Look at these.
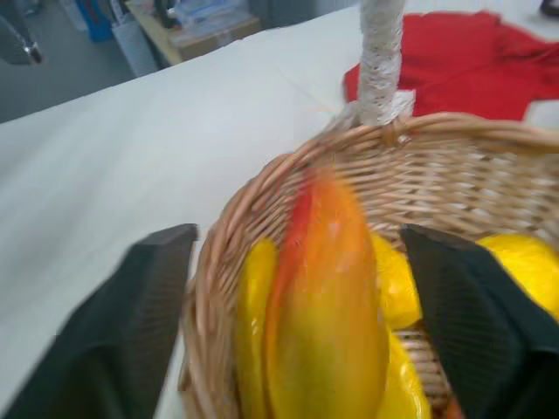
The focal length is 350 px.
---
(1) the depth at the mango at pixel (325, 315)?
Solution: Around 12.3 centimeters
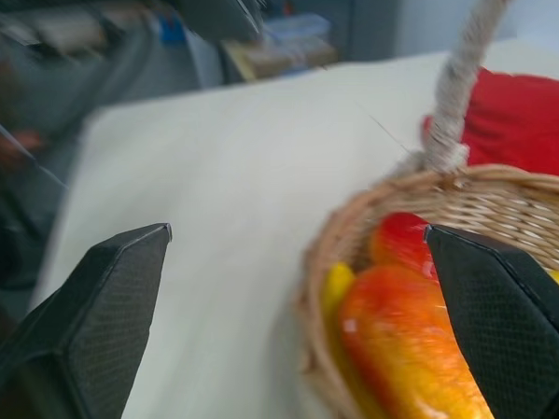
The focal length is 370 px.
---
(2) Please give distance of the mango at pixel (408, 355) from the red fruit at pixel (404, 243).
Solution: Around 7.1 centimeters
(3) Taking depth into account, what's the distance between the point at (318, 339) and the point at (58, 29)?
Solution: Around 16.0 centimeters
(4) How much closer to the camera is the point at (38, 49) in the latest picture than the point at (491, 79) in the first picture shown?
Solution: 23.1 centimeters
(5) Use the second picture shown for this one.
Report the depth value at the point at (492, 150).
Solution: Around 41.4 centimeters
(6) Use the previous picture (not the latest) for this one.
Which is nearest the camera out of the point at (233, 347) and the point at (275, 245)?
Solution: The point at (233, 347)
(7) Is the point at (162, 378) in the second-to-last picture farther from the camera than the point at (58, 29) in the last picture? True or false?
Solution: False
